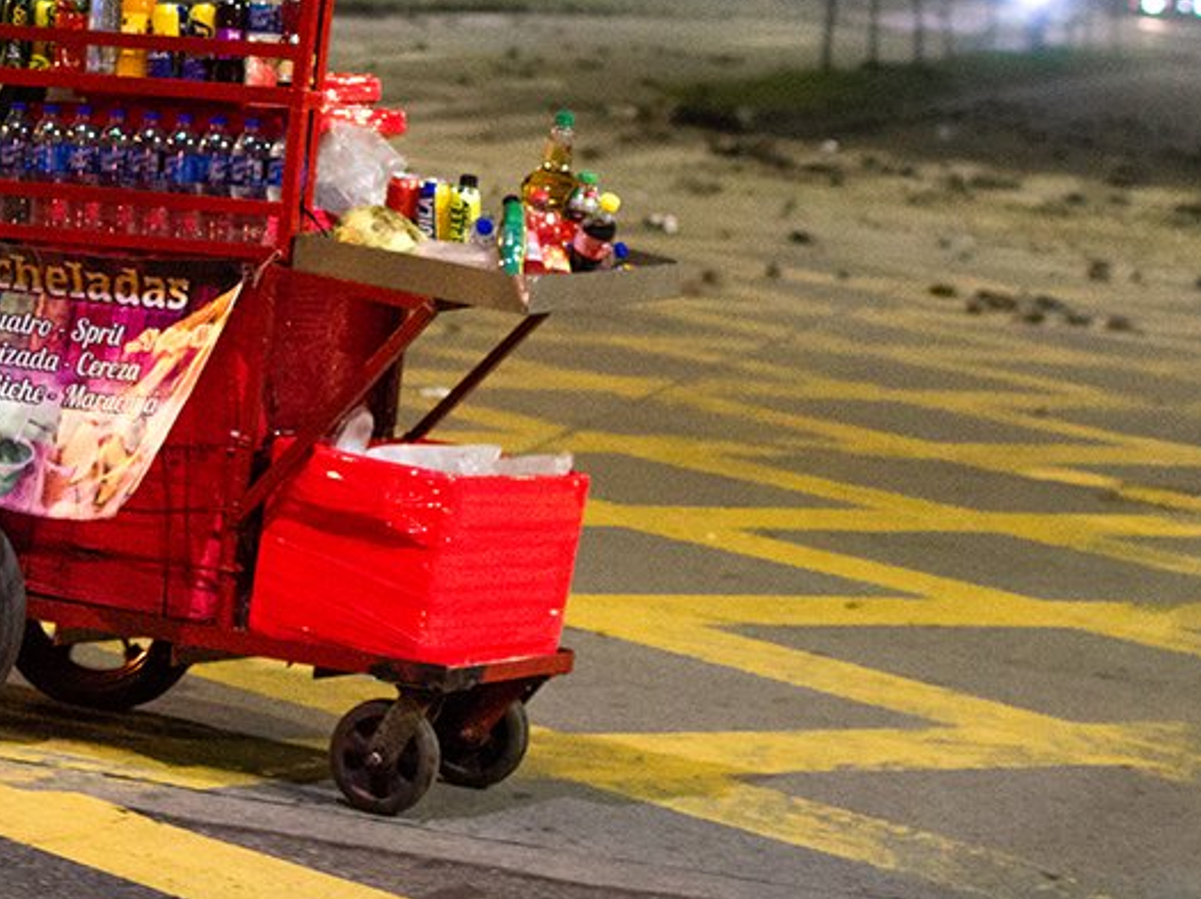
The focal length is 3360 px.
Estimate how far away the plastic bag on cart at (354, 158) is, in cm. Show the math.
Endpoints: (338, 113), (338, 214)
Actual size ~ 20.6 cm
Size in pixels = 214 - 113 = 101 px
Distance from the camera = focal length * actual size / size in pixels = 3360 * 20.6 / 101 = 685.3 cm
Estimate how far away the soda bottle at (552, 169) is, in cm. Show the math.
Endpoints: (567, 108), (545, 213)
Actual size ~ 21.9 cm
Size in pixels = sqrt((567 - 545)**2 + (213 - 108)**2) = 107 px
Distance from the camera = focal length * actual size / size in pixels = 3360 * 21.9 / 107 = 687.7 cm
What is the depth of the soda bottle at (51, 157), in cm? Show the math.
Endpoints: (54, 102), (47, 227)
Actual size ~ 25.7 cm
Size in pixels = sqrt((54 - 47)**2 + (227 - 102)**2) = 125 px
Distance from the camera = focal length * actual size / size in pixels = 3360 * 25.7 / 125 = 690.8 cm
